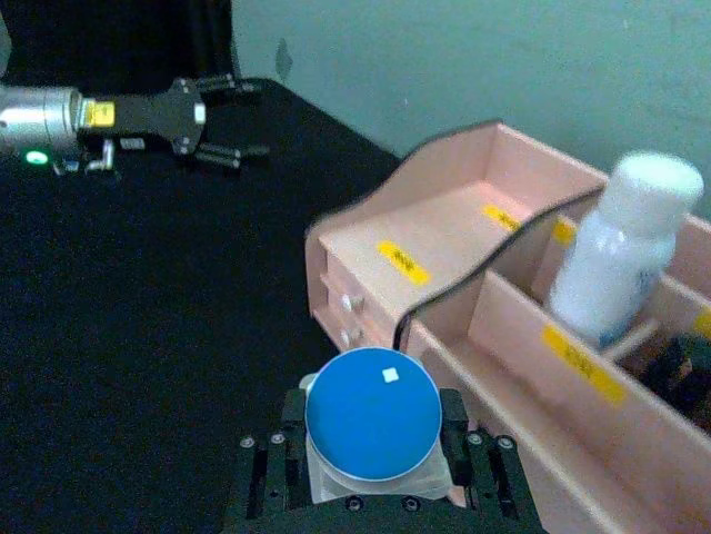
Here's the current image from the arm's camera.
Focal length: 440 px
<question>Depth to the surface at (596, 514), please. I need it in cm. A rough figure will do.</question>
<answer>18</answer>
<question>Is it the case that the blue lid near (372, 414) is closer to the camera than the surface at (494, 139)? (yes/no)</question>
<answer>Yes.</answer>
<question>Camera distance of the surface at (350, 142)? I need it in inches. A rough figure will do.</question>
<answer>25</answer>
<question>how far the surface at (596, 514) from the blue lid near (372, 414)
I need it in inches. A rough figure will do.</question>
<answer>4</answer>
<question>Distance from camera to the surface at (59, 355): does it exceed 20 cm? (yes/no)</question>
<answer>Yes.</answer>
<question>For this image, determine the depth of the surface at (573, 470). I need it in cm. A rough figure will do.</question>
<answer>24</answer>
